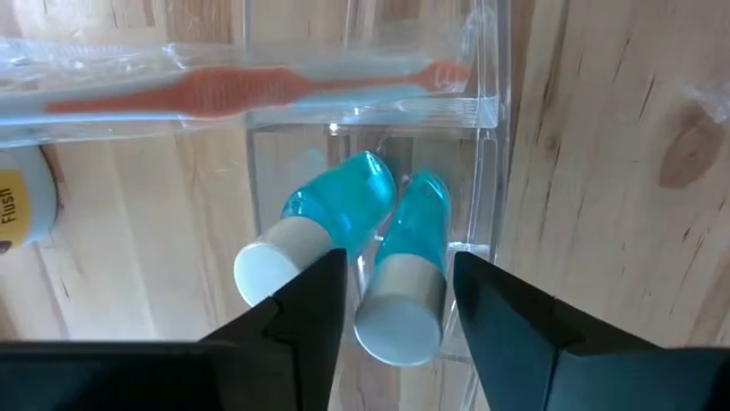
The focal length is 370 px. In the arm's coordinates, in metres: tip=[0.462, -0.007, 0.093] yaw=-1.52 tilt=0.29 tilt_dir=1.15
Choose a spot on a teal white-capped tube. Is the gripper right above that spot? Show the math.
Teal white-capped tube: pixel (406, 268)
Where the gripper would land: (401, 273)
Error right in the picture ≈ 0.003 m
Error up in the picture ≈ 0.007 m
Picture right, in the arm's axes = (cos(yaw), sin(yaw)) = (cos(-1.52), sin(-1.52)) = (0.051, -0.999)
Picture up, in the arm's axes = (-sin(yaw), cos(yaw)) = (0.999, 0.051)
Move = error right × picture right + error up × picture up = 0.003 × (0.051, -0.999) + 0.007 × (0.999, 0.051) = (0.007, -0.003) m
Goal = tip + move = (0.462, -0.007) + (0.007, -0.003) = (0.469, -0.010) m
Distance to move = √(0.007² + (-0.003)²) = 0.008 m
Lined up (within 0.02 m)? 0.008 < 0.02, so yes
